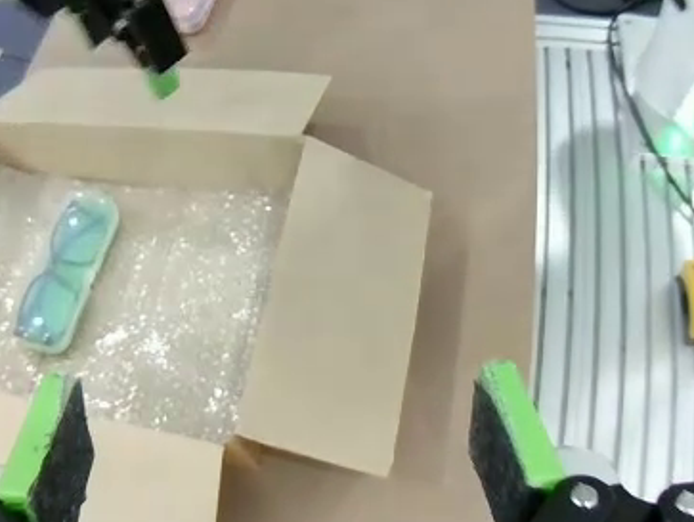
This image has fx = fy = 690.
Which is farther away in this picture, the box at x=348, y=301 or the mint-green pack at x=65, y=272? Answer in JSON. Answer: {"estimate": "mint-green pack"}
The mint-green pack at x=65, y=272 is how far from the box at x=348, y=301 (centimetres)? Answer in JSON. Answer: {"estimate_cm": 27.2}
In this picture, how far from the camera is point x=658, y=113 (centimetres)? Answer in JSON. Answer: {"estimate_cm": 79.8}
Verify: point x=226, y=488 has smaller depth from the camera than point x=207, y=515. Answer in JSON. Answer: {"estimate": false}
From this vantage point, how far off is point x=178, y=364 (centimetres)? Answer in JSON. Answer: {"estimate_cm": 57.1}
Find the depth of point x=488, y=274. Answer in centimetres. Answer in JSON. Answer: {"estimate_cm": 59.4}
